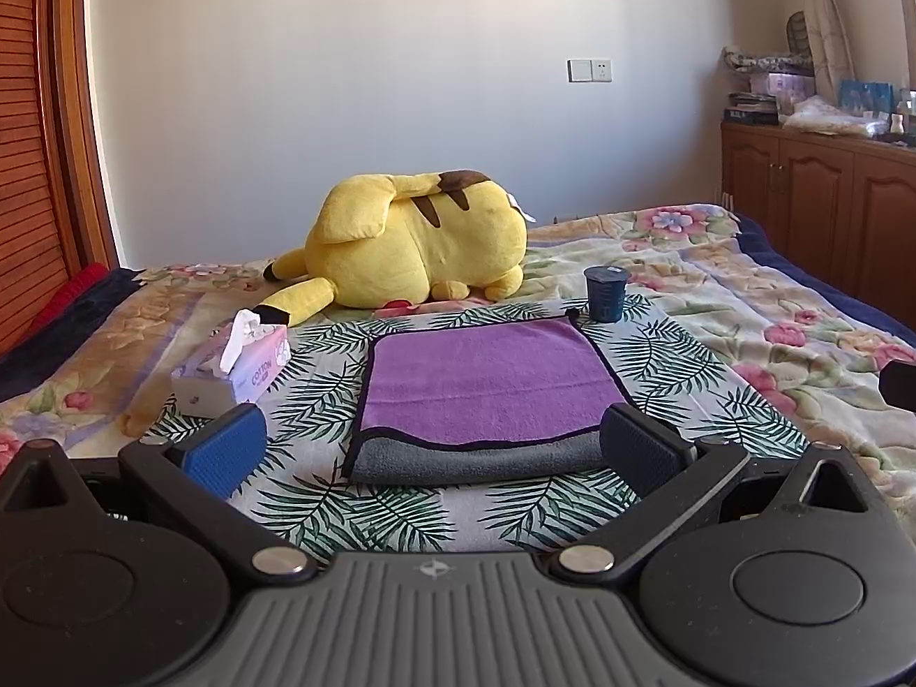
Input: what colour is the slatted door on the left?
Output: it's a reddish-orange brown.
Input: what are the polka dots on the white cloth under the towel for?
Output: that cloth doesn't have polka dots, it has a leaf pattern.
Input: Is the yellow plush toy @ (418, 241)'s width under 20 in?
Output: yes
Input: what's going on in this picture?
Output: a gripper is reaching out over a bed with a flowery cover, where some everyday items and a big soft toy are laid out in front of a plain wall.
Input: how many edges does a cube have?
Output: twelve edges
